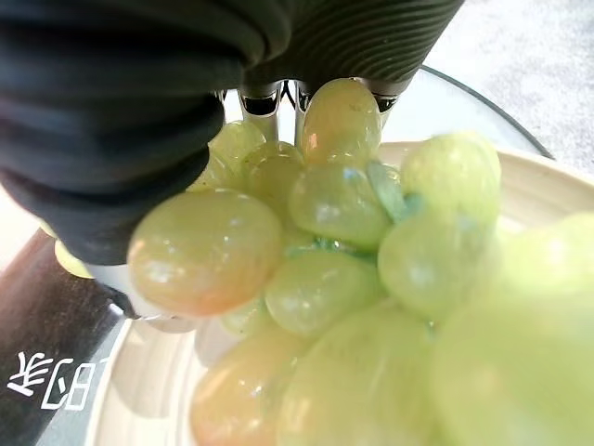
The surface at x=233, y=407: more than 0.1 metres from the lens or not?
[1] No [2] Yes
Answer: [1] No
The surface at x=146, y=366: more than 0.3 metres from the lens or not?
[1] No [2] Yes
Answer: [1] No
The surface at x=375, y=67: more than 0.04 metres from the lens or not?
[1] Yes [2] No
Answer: [1] Yes
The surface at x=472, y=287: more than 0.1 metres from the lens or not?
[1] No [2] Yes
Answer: [1] No
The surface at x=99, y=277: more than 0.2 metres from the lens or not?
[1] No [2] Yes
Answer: [1] No
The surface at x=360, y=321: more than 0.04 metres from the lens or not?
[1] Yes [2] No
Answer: [1] Yes
